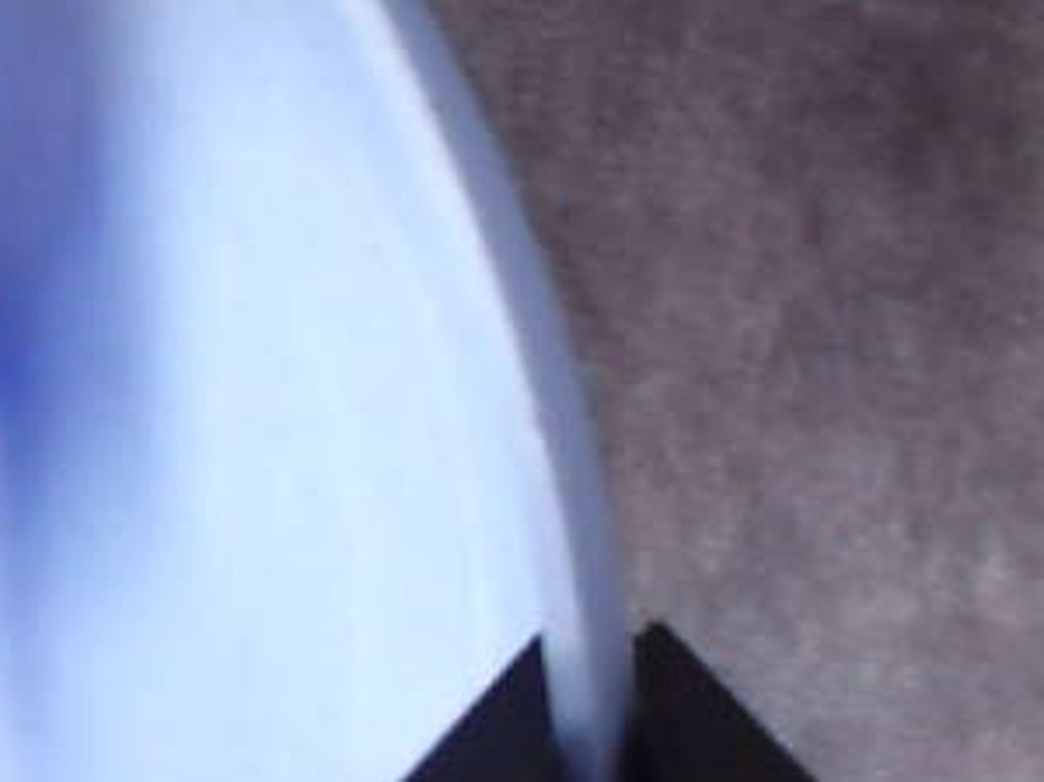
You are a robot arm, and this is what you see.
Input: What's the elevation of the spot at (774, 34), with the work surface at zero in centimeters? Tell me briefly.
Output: It's 0.0 centimetres up.
